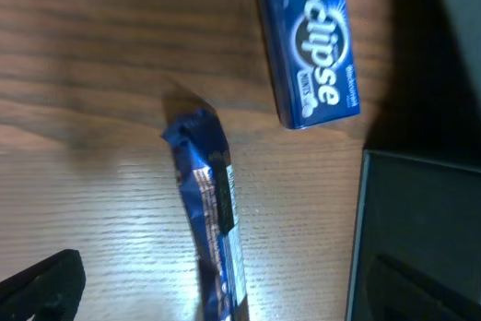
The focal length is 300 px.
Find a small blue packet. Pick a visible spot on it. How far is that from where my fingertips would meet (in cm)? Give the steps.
Where the fingertips would meet: pixel (220, 267), depth ≈ 9.5 cm
Small blue packet: pixel (194, 134), depth ≈ 14.4 cm
Ahead = object depth − fingertip depth = 14.4 − 9.5 = 4.9 cm
Right of the fingertips ≈ -1.3 cm
Down from the fingertips ≈ -4.7 cm
Distance = √(ahead² + right² + down²) = √(4.9² + (-1.3)² + (-4.7)²) = 6.9 cm
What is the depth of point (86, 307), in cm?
17.3
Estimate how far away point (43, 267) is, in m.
0.078
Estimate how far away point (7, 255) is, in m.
0.160
